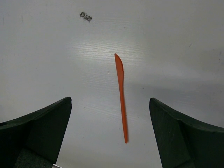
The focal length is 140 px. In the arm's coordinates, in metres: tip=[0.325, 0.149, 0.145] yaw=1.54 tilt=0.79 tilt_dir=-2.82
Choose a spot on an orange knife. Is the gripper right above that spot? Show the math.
Orange knife: at (121, 87)
Going straight down, the gripper lands at: (134, 84)
Offset right in the image ≈ -0.027 m
Offset up in the image ≈ -0.010 m
Image right, in the arm's axes = (cos(yaw), sin(yaw)) = (cos(1.54), sin(1.54)) = (0.031, 1.000)
Image up, in the arm's axes = (-sin(yaw), cos(yaw)) = (-1.000, 0.031)
Move = offset right × image right + offset up × image up = -0.027 × (0.031, 1.000) + (-0.010) × (-1.000, 0.031) = (0.009, -0.027) m
Target = tip + move = (0.325, 0.149) + (0.009, -0.027) = (0.334, 0.122) m
Length of the move = √(0.009² + (-0.027)²) = 0.028 m
Lined up (within 0.02 m)? 0.028 ≥ 0.02, so no
